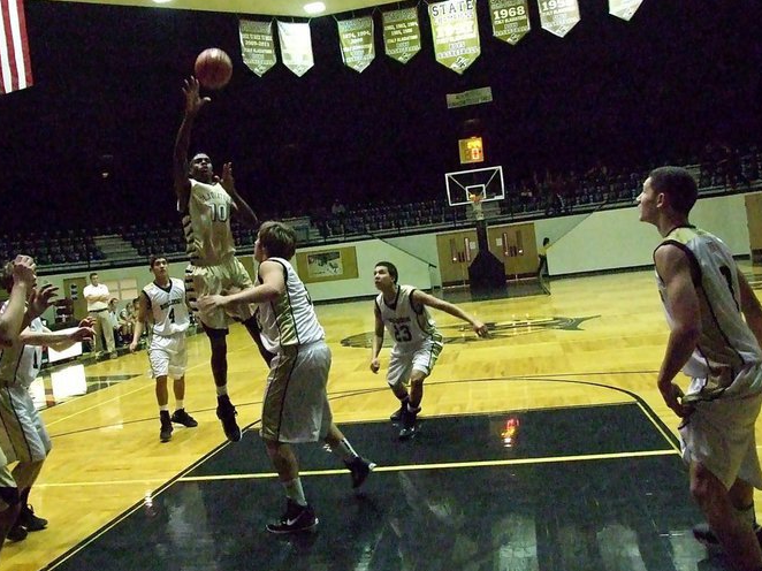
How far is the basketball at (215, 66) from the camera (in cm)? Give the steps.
Opposite edges: (213, 47), (213, 90)
Actual size ≈ 30.2 cm
Apparent size = 90 - 47 = 43 px
Focal length ≈ 670 px
Depth = focal length × actual size / apparent size = 670 × 30.2 / 43 = 470.6 cm
